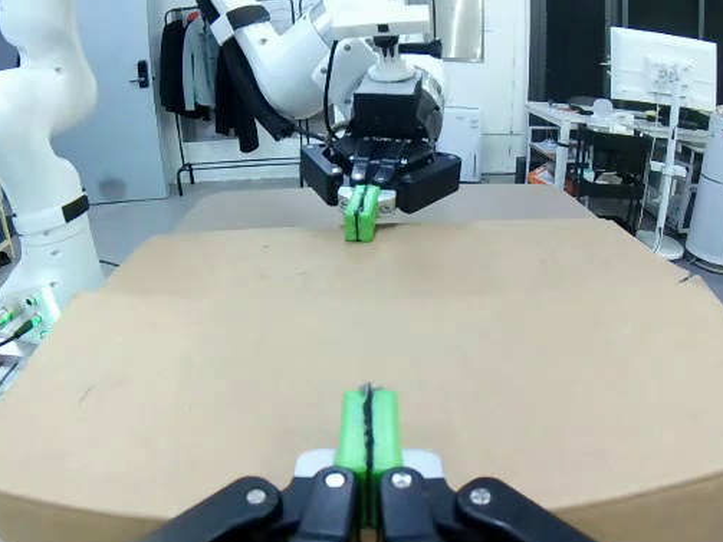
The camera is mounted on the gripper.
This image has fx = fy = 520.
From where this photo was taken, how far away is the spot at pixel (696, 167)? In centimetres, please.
281.2 cm
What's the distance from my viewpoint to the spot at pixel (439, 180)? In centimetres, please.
36.6 cm
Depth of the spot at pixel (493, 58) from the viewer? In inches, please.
148.5 in
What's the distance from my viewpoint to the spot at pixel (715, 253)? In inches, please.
97.3 in
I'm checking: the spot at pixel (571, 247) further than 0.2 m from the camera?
yes
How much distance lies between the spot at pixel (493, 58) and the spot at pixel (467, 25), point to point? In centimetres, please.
34.4 cm
